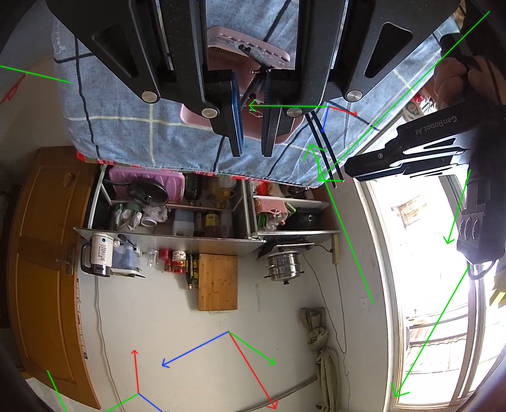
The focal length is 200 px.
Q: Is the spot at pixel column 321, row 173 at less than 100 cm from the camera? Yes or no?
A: Yes
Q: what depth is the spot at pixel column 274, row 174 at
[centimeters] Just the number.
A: 56.3
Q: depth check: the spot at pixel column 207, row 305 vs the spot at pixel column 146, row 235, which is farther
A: spot at pixel column 207, row 305
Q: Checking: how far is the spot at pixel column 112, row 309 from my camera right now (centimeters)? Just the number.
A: 95.8
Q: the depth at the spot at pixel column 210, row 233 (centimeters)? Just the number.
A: 141.9
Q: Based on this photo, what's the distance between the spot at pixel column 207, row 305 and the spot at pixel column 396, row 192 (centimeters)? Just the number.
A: 304.9
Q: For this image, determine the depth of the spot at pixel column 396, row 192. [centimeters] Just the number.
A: 252.5
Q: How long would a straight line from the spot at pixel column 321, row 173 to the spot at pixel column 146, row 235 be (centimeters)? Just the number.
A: 91.6
